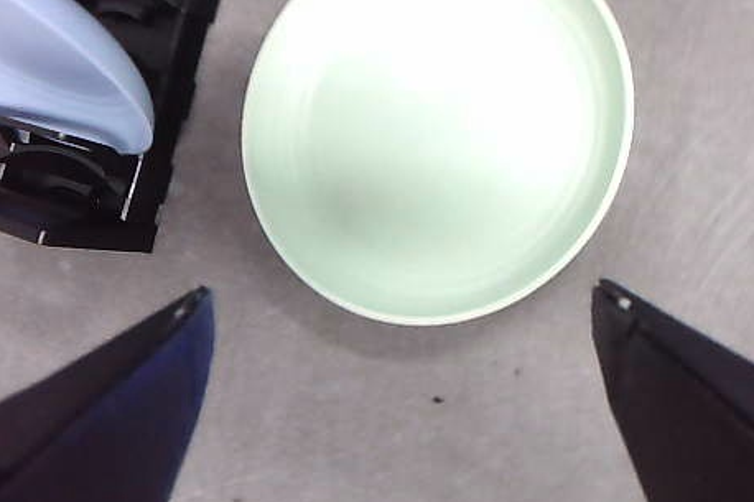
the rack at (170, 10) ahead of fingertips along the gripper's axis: 13 inches.
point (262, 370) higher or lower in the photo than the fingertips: Lower.
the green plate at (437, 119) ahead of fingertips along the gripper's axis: 10 inches.
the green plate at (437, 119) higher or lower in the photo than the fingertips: Higher.
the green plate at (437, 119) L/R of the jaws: Right.
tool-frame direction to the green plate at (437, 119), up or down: Down.
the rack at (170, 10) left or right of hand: Left.
